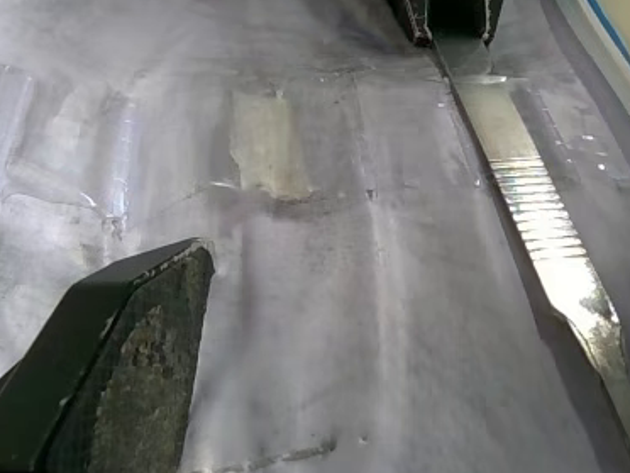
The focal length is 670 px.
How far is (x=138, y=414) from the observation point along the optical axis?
7.4 centimetres

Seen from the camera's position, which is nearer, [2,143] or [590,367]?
[590,367]

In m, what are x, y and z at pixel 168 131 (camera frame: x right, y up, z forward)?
(-0.026, 0.019, 0.121)

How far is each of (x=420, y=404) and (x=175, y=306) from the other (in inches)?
1.36

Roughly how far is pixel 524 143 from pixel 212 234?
5.7 centimetres

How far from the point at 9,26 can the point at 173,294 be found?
8.1 centimetres

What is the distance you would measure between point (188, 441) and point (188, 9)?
0.097m

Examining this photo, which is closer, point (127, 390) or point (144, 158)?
point (127, 390)

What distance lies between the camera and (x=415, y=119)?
122 millimetres

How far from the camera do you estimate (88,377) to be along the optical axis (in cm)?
6.4

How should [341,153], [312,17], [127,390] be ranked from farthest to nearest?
1. [312,17]
2. [341,153]
3. [127,390]

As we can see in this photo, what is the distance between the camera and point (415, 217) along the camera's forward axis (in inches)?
4.28

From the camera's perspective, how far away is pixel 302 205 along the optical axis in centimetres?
11.1

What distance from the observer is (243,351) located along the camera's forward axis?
3.75 inches

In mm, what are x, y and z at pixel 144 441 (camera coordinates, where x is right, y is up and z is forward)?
(-18, -22, 75)

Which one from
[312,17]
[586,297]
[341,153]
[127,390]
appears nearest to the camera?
[127,390]

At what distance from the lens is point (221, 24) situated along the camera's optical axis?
5.66 inches

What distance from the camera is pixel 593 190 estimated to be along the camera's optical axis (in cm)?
11.0

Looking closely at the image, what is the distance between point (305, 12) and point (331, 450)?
0.313ft

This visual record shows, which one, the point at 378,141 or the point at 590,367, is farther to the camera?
the point at 378,141

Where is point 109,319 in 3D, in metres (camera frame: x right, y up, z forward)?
(-0.021, -0.008, 0.070)

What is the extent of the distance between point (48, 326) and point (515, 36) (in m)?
0.108

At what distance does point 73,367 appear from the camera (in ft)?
0.212
